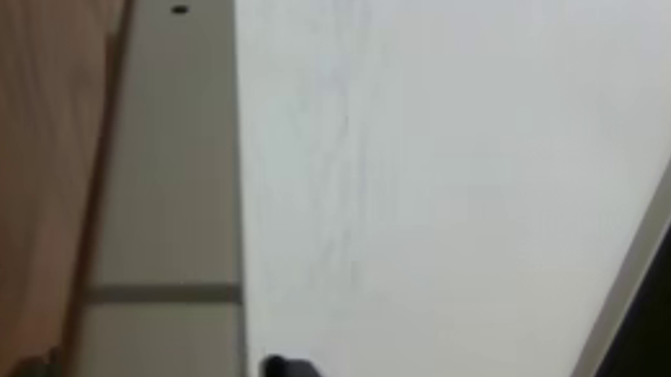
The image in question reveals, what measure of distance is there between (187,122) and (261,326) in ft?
2.951

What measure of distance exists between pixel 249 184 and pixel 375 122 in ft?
0.547

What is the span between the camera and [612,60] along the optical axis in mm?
544

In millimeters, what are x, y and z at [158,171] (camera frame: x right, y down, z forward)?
(-24, -2, 109)

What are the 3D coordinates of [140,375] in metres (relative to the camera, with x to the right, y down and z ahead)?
(-0.020, 0.019, 0.084)

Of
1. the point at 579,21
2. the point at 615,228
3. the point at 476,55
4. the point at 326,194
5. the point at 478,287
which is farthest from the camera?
the point at 478,287

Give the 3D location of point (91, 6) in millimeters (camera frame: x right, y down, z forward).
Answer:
(-154, -114, 507)

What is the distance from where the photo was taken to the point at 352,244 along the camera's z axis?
2.613ft

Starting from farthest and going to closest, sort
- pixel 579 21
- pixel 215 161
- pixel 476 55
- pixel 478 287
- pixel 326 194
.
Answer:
pixel 478 287 → pixel 326 194 → pixel 476 55 → pixel 579 21 → pixel 215 161

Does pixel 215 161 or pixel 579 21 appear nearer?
pixel 215 161

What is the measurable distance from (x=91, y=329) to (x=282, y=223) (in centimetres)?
71.4

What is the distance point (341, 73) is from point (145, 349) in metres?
0.535

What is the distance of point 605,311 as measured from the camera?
2.538ft

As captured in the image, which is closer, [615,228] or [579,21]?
[579,21]

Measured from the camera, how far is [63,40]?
48.3 centimetres

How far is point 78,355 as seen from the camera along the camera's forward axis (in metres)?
0.085

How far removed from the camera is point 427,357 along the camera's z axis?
3.058 ft

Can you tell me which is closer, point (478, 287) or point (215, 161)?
point (215, 161)

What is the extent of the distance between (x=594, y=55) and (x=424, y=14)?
0.105 m

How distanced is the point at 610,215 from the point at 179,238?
610 millimetres

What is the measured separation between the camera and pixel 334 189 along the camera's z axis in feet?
2.408

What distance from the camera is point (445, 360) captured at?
926 millimetres

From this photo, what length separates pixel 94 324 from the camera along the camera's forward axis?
8.8cm
